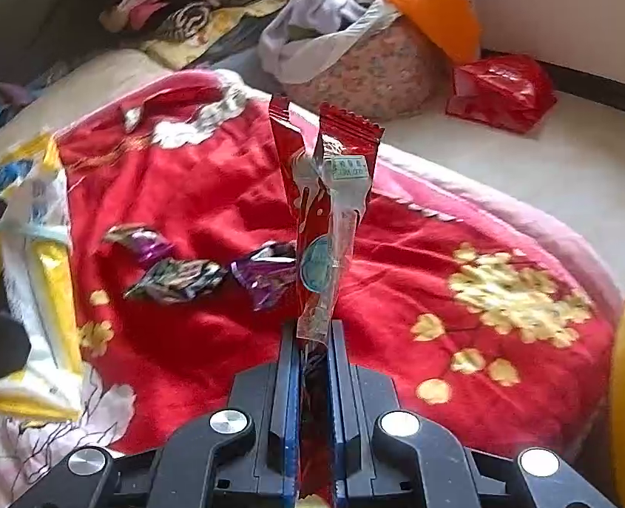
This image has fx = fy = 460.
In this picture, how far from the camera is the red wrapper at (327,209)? 11.6 cm.
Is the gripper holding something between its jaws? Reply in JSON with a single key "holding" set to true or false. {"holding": true}
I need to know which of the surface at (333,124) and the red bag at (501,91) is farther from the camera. I'd go with the red bag at (501,91).
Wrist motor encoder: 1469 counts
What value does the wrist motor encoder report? 1469 counts
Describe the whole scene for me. A dark gripper with silver round joints reaches in over a red fabric with yellow floral patterns, with a torn-looking red and clear wrapper between its jaws. Small shiny purple and dark wrapped pieces lie on the fabric, and a yellow and white package is at the left. Behind are piled cloths, a floral-patterned bundle and a crumpled red bag on a pale surface.
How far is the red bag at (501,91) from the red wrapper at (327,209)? It comes to 136.3 cm.
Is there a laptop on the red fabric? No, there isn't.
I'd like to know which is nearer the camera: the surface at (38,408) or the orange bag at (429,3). The surface at (38,408), I think.
